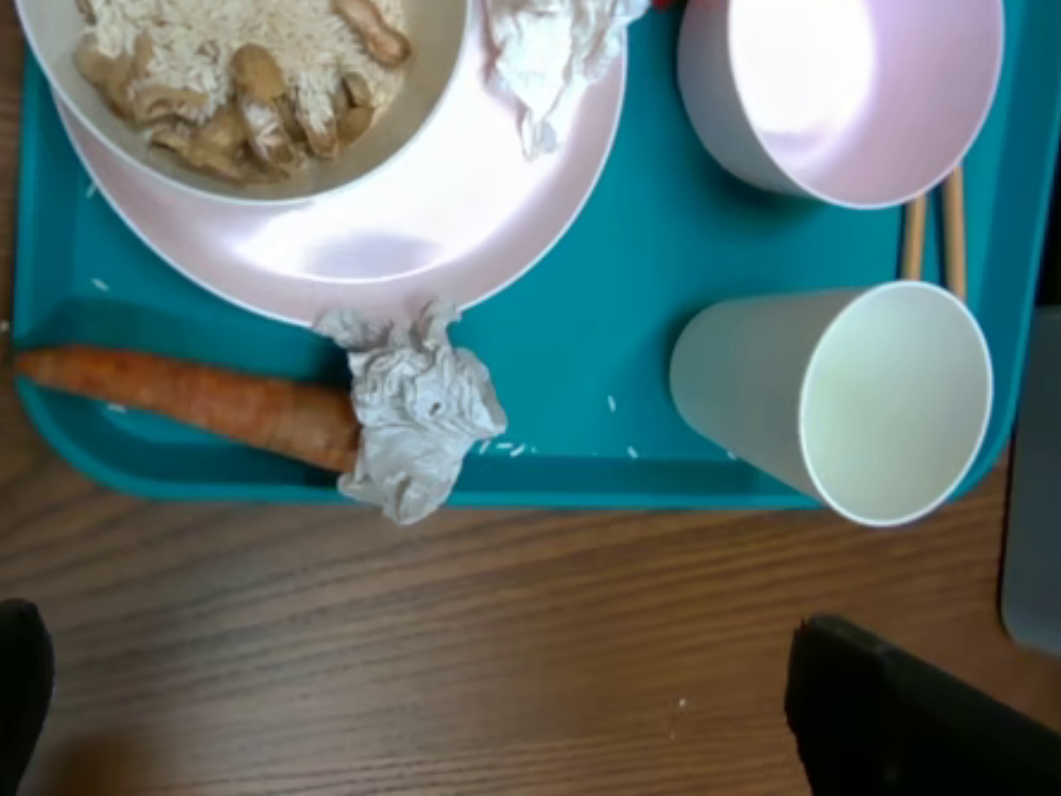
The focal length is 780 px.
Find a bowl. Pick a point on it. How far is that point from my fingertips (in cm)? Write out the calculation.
Where the fingertips would meet: pixel (414, 643), depth ≈ 9.5 cm
Bowl: pixel (840, 34), depth ≈ 30.9 cm
Ahead = object depth - fingertip depth = 30.9 - 9.5 = 21.4 cm
Right of the fingertips ≈ 16.9 cm
Down from the fingertips ≈ -16.8 cm
Straight-line distance = √(ahead² + right² + down²) = √(21.4² + 16.9² + (-16.8)²) = 32.0 cm
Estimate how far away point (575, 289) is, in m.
0.295
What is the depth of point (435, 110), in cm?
21.5
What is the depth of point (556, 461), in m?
0.299
